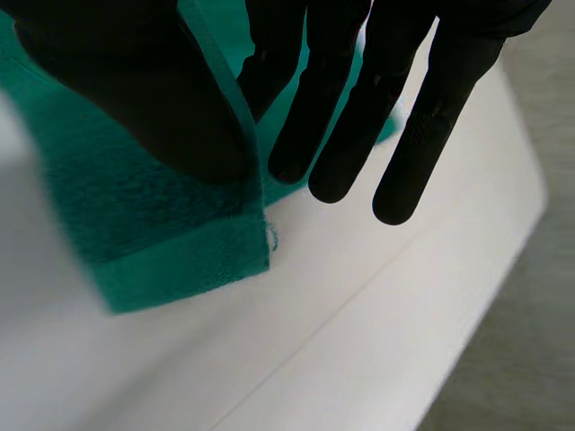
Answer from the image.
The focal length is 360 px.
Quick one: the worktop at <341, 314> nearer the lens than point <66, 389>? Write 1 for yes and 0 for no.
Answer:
0
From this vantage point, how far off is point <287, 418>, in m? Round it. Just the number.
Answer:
0.25
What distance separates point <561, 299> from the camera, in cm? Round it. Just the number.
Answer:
65
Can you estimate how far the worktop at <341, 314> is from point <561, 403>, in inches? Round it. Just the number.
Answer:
30
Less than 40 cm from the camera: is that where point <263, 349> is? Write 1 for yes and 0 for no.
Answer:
1
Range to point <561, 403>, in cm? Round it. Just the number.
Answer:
73
